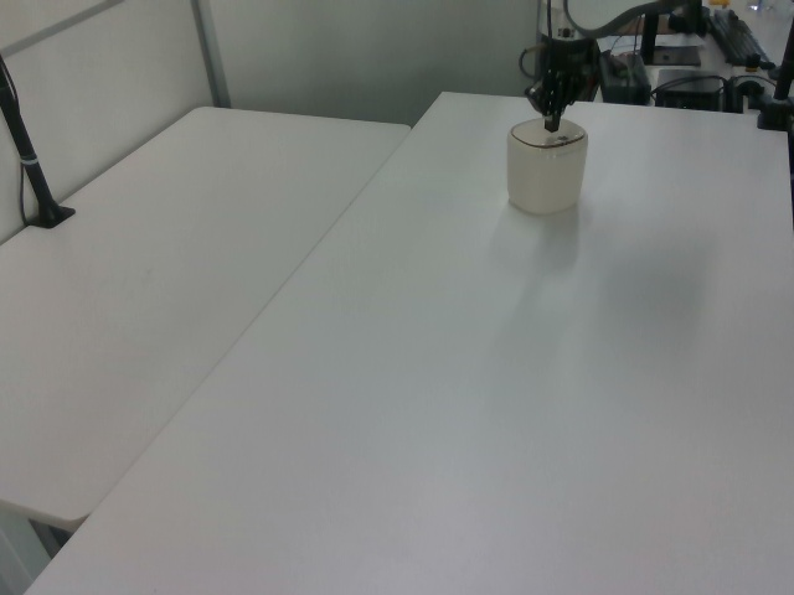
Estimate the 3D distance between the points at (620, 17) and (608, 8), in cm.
2.2
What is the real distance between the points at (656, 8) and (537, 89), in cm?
28.2
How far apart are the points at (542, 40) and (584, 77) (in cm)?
11.9
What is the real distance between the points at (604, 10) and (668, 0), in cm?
8.0
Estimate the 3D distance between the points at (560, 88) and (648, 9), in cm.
26.9
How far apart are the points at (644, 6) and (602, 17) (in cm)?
5.6
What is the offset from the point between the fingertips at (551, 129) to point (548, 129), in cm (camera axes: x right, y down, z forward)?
-0.7, 0.3, -1.5
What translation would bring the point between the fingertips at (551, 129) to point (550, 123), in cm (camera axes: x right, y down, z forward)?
-0.7, -0.6, -2.2
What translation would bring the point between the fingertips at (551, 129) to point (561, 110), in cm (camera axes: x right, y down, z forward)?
1.0, -2.4, -3.4
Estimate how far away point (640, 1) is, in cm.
98.2
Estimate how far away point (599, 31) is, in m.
1.034
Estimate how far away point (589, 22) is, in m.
1.026
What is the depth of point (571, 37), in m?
1.162
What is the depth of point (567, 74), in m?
1.247
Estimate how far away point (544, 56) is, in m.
1.212
